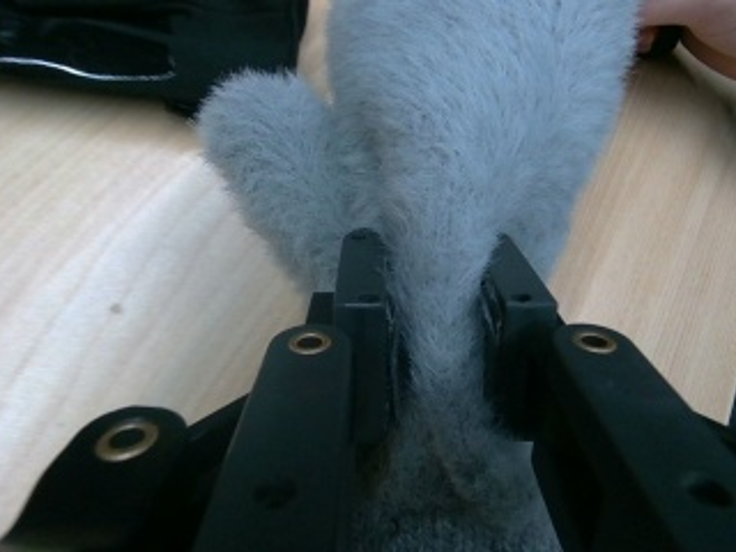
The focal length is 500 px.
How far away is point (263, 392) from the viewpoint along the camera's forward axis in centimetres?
6.7

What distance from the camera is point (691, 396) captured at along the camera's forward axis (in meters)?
0.217

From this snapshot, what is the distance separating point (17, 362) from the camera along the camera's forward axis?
16.9cm

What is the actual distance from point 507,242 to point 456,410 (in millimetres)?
37

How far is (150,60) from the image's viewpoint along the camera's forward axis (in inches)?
7.87

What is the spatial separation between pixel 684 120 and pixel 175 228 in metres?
0.287

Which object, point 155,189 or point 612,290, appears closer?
point 155,189

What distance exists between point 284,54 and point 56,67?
8.6 centimetres

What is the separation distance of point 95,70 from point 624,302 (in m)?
0.245

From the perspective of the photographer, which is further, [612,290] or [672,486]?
[612,290]

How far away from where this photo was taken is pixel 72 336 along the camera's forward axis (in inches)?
6.89

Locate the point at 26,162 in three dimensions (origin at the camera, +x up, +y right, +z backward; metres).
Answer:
(0.044, -0.131, -0.196)

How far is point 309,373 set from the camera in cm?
7.1

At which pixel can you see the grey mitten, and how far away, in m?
[454,148], 0.098 m

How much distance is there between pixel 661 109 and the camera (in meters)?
0.286

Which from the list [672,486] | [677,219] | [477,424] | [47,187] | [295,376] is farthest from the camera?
[677,219]

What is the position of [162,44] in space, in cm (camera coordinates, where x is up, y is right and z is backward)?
(9.2, -8.2, -20.2)

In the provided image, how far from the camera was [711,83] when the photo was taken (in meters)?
0.306
